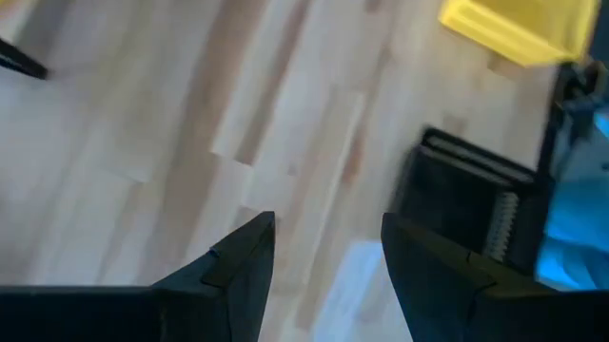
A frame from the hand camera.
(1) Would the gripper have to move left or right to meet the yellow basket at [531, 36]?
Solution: right
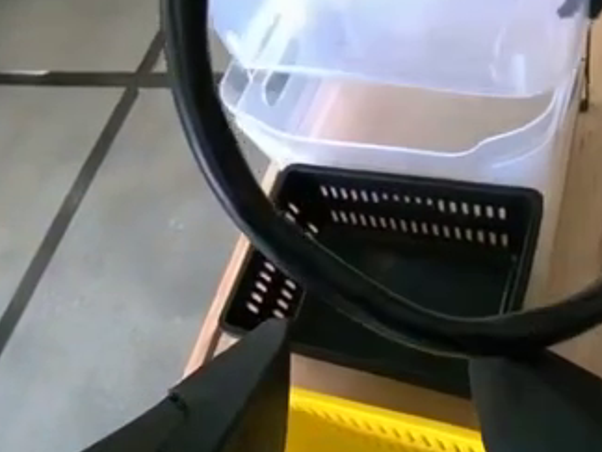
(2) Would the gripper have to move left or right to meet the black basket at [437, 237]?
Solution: right
